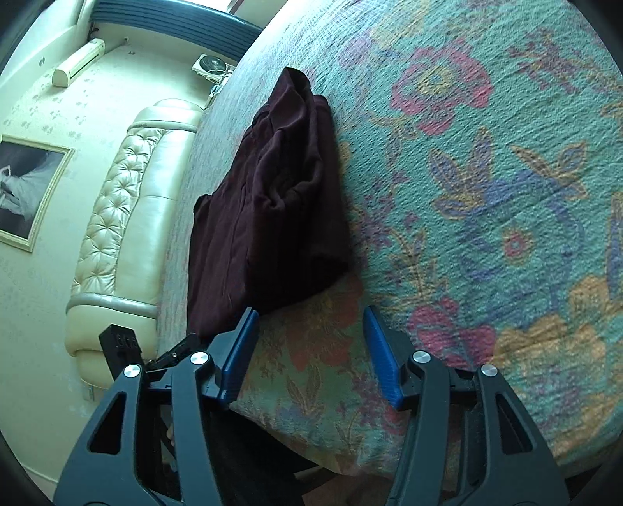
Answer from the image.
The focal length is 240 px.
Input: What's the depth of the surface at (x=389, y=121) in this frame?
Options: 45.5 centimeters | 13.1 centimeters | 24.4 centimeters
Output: 13.1 centimeters
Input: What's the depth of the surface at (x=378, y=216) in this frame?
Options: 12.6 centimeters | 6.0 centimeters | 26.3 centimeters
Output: 12.6 centimeters
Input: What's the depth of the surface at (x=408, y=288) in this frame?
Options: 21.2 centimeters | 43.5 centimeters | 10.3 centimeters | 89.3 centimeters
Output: 10.3 centimeters
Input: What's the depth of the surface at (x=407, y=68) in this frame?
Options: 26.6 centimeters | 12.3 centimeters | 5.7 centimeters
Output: 12.3 centimeters
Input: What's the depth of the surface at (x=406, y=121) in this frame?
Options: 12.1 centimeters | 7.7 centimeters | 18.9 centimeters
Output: 12.1 centimeters
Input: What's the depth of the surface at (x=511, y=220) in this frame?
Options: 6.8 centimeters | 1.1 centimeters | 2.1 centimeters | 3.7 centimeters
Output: 6.8 centimeters
